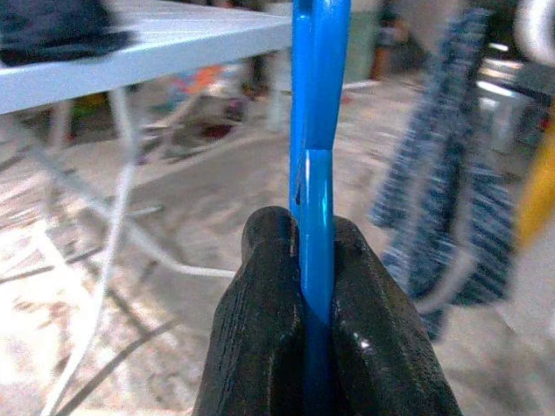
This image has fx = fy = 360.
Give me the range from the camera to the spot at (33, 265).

Around 111.5 cm.

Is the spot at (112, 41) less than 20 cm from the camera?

No.

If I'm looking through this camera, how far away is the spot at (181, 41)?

Around 48.5 cm.

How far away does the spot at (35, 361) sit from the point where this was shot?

Around 87.0 cm.

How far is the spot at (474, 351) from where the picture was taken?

Around 92.0 cm.

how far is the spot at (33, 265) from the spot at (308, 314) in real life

Around 131.3 cm.

